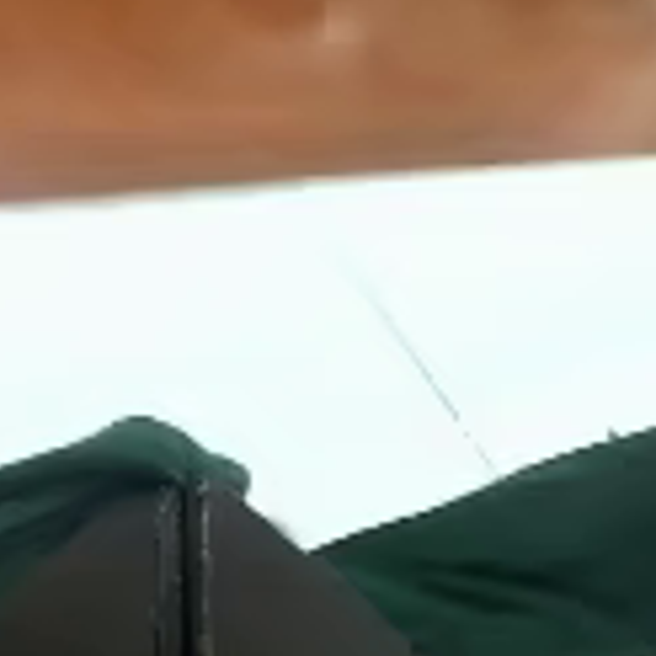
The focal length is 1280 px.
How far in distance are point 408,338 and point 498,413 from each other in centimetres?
10.3

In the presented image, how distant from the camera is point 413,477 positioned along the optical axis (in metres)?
1.023

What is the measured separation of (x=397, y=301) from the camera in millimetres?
1168

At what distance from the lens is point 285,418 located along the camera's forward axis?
977 mm

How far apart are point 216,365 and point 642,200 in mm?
828

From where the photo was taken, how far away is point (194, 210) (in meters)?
1.081

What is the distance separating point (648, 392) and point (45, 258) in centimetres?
66.3

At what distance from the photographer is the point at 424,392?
1103 millimetres

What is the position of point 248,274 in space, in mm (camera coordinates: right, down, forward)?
(-66, -44, 1065)

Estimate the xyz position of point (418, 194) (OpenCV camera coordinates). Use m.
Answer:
(0.091, -0.136, 1.318)

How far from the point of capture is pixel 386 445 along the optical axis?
1028mm

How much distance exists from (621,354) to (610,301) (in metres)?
0.082

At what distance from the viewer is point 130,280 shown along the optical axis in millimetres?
975

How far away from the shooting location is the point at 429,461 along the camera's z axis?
1048 mm

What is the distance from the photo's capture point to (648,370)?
135.1cm

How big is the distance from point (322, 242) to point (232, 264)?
0.125 m

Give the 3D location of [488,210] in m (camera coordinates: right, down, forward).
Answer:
(0.168, -0.124, 1.379)

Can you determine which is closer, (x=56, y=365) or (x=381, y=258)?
(x=56, y=365)

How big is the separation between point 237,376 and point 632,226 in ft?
2.413
